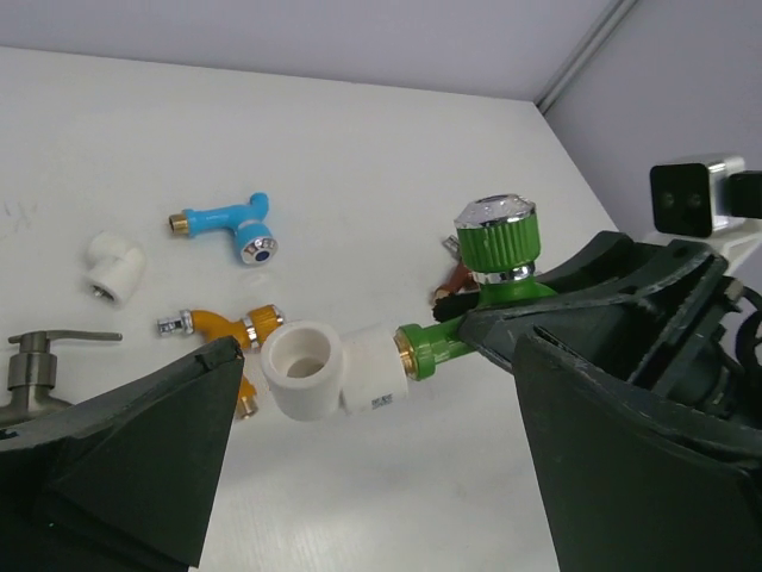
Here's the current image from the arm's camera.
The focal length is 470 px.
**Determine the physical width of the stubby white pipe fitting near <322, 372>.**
about 3.9 centimeters

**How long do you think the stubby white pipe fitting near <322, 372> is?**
about 5.9 centimeters

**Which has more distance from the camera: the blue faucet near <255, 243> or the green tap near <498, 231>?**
the blue faucet

